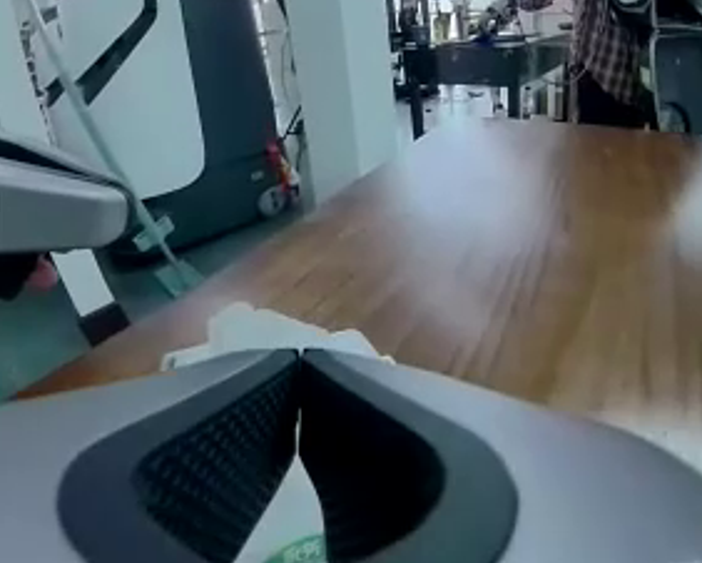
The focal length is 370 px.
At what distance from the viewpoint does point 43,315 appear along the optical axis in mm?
1079

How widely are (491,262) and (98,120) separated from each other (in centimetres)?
116.0

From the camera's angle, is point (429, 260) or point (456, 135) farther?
point (456, 135)

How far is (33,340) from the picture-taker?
3.243ft

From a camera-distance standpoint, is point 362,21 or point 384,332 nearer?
point 384,332

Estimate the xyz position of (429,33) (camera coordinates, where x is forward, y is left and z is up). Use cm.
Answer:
(128.3, -34.7, 96.4)

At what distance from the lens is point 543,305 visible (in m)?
0.337

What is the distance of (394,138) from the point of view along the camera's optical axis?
45.87 inches

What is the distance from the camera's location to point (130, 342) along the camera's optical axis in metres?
0.335

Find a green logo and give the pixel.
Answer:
[290,551]

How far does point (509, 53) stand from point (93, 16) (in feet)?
4.513

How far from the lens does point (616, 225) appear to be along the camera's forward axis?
0.411 m

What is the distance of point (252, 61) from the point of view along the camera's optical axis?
43.64 inches

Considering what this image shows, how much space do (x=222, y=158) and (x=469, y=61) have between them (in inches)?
38.18

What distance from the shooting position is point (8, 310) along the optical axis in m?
1.089

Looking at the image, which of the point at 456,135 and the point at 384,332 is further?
the point at 456,135

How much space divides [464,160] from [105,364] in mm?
590

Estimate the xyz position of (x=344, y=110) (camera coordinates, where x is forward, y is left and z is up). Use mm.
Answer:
(1005, 10, 485)
